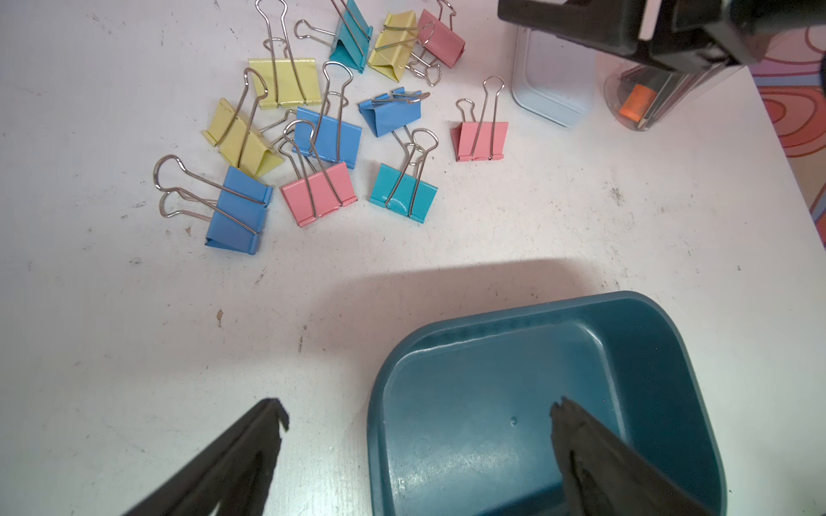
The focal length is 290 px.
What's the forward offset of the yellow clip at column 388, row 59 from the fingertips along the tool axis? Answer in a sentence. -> Counting only the direction the gripper points, the yellow clip at column 388, row 59 is ahead of the jaw tips by 25.4 cm.
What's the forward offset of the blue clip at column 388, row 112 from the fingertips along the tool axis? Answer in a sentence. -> Counting only the direction the gripper points, the blue clip at column 388, row 112 is ahead of the jaw tips by 21.8 cm.
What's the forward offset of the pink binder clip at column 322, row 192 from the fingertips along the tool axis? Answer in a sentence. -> Counting only the direction the gripper points, the pink binder clip at column 322, row 192 is ahead of the jaw tips by 16.1 cm.
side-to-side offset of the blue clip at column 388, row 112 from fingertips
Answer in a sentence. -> Centering the tool tip on the blue clip at column 388, row 112 calls for a sideways translation of 2.2 cm to the left.
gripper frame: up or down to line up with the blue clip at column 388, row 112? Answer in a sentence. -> To aim directly at the blue clip at column 388, row 112, the end effector must shift, in its own frame, up.
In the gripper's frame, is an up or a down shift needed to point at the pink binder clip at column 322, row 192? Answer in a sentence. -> For pointing at the pink binder clip at column 322, row 192, the required vertical shift in gripper coordinates is up.
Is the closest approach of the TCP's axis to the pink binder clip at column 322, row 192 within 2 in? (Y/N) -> N.
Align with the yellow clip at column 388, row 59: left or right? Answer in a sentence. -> Compared with the jaws, the yellow clip at column 388, row 59 is off to the left.
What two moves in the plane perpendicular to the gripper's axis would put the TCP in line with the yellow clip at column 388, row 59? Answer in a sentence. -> The alignment correction needed for the yellow clip at column 388, row 59 in the gripper's own frame is 2.3 cm to the left and 11.7 cm up.
